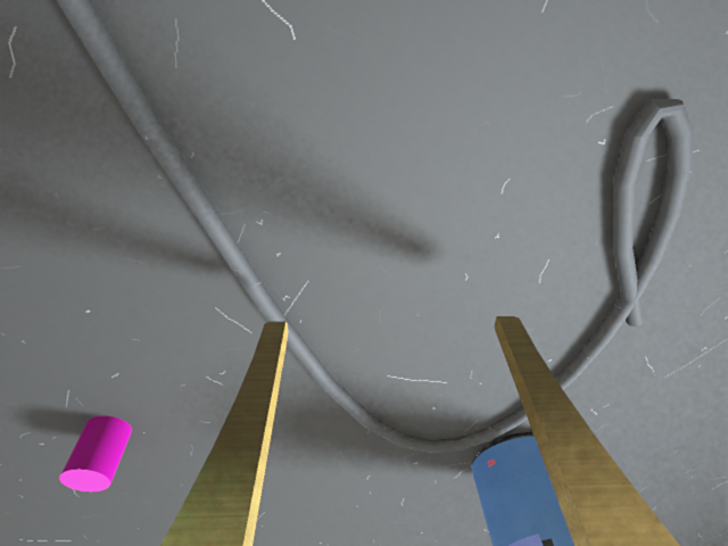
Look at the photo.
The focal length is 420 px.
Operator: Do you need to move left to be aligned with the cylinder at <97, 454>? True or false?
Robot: True
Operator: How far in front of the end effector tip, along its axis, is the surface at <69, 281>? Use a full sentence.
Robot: Only counting the approach direction, the surface at <69, 281> is forward of the fingertip plane by 17 mm.
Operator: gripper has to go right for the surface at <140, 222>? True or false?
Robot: False
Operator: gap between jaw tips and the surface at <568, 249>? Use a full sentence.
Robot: The gap from the gripper tips to the surface at <568, 249> is around 72 mm.
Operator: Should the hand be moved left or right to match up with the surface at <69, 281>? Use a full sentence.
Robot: To line up with the surface at <69, 281>, the gripper must shift left.
